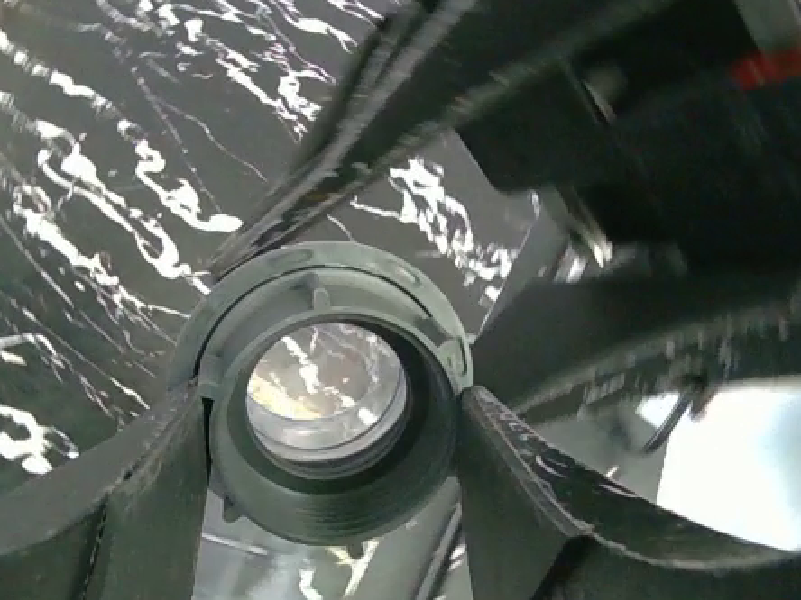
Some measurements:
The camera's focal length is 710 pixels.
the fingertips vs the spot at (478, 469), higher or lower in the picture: Higher.
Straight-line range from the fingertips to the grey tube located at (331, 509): 2.2cm.
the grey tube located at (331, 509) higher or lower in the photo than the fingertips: Lower.
